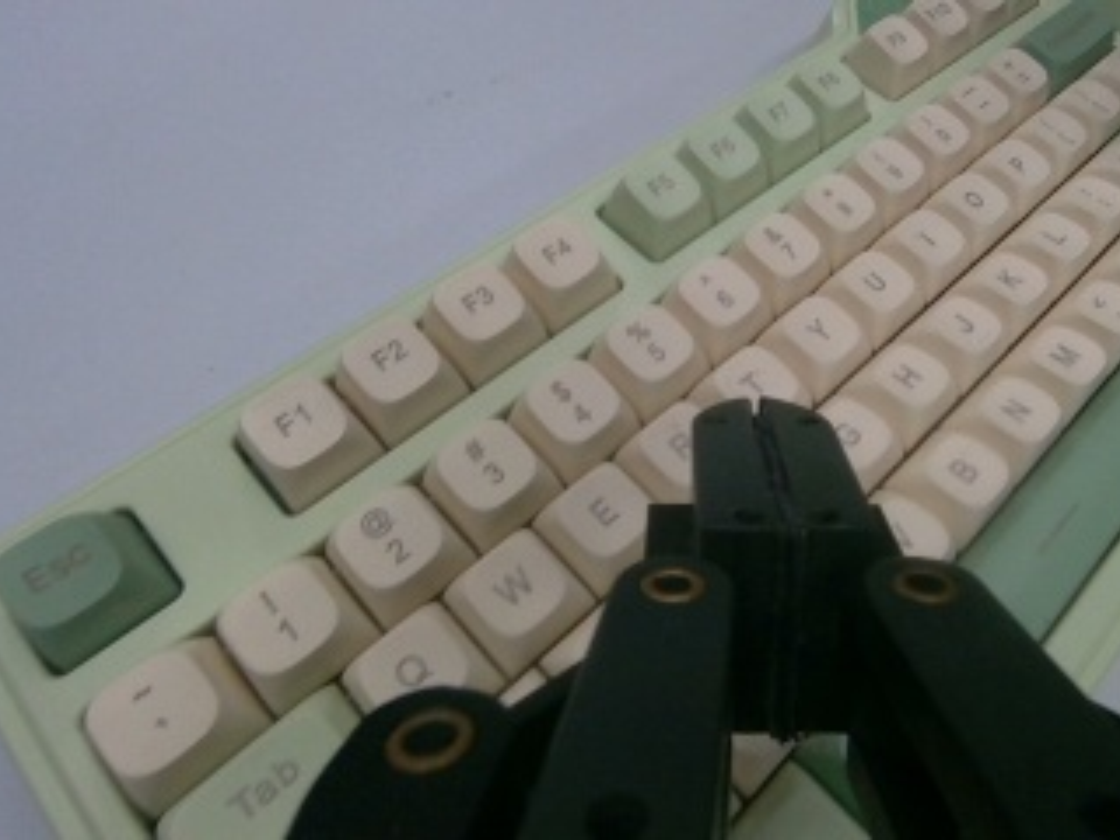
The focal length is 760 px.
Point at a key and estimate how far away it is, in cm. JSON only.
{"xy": [176, 712], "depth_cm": 10.5}
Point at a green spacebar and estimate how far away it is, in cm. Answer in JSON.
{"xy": [1034, 554], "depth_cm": 13.0}
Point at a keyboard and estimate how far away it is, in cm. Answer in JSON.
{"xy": [999, 239], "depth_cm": 17.7}
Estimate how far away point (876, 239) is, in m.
0.171
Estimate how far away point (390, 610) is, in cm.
11.8
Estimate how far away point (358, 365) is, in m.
0.132
